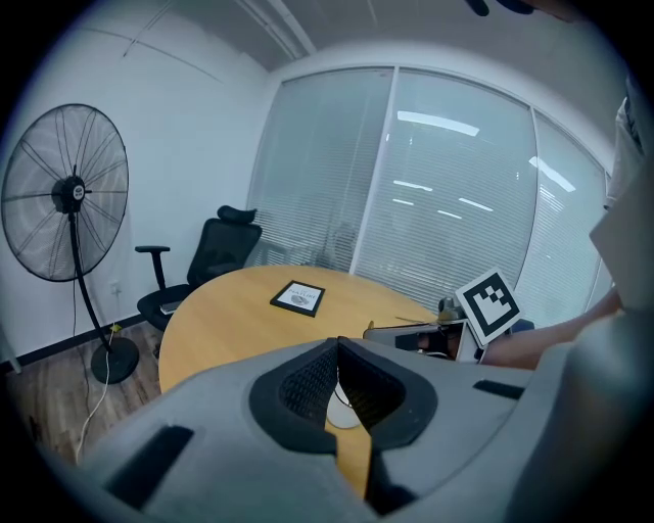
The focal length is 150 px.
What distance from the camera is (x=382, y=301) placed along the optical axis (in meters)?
0.67

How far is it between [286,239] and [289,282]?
1.968 ft

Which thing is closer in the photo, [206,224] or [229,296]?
[229,296]

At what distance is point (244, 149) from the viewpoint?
3.536ft

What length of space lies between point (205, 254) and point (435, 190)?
5.208ft

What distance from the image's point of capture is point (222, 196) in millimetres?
1092

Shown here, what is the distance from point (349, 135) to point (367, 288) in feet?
3.30

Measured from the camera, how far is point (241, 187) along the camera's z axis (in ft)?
3.90

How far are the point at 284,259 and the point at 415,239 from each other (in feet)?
3.10

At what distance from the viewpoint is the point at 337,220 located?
99.8 centimetres

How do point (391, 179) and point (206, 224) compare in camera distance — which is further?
point (206, 224)

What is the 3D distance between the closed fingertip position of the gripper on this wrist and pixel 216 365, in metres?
0.29

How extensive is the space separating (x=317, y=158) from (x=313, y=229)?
514mm

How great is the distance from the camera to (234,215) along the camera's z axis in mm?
1099

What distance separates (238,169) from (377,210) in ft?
3.96

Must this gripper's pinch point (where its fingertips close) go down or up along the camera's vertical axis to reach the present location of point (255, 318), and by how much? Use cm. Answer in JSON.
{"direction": "down", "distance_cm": 10.4}

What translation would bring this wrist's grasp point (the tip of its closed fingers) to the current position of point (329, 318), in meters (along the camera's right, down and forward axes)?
(-0.010, 0.130, 0.364)

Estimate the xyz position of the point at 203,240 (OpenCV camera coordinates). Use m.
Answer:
(-0.975, -0.156, 0.992)

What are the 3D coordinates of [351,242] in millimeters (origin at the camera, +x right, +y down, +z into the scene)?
(134, -118, 989)

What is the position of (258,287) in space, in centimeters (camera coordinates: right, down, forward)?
(-27.0, 10.1, 54.2)

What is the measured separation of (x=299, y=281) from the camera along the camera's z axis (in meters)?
0.68

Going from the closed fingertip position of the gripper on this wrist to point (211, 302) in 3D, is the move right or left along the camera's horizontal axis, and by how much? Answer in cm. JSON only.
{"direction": "left", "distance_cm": 36.0}

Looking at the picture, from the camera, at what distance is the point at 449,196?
2.378 ft

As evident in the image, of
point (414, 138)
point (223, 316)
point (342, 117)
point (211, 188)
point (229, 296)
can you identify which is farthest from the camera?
point (211, 188)

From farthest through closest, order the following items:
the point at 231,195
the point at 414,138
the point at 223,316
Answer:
the point at 231,195 > the point at 414,138 > the point at 223,316

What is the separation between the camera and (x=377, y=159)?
822 millimetres

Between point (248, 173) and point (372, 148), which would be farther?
point (248, 173)
